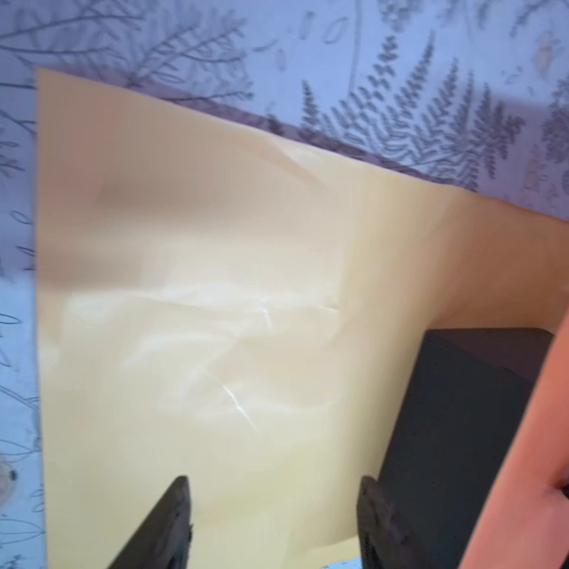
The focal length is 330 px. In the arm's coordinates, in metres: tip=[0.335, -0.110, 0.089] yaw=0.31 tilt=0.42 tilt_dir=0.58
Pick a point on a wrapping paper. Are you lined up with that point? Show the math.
Wrapping paper: at (249, 276)
Going straight down, the gripper lands at: (217, 360)
Gap right in the picture ≈ 0.017 m
Gap up in the picture ≈ 0.038 m
Picture right, in the arm's axes = (cos(yaw), sin(yaw)) = (cos(0.31), sin(0.31)) = (0.952, 0.305)
Picture up, in the arm's axes = (-sin(yaw), cos(yaw)) = (-0.305, 0.952)
Move = gap right × picture right + gap up × picture up = 0.017 × (0.952, 0.305) + 0.038 × (-0.305, 0.952) = (0.005, 0.041) m
New position = tip + move = (0.335, -0.110) + (0.005, 0.041) = (0.340, -0.069) m
Distance to move = √(0.005² + 0.041²) = 0.041 m
Lined up (within 0.02 m)? 0.041 ≥ 0.02, so no
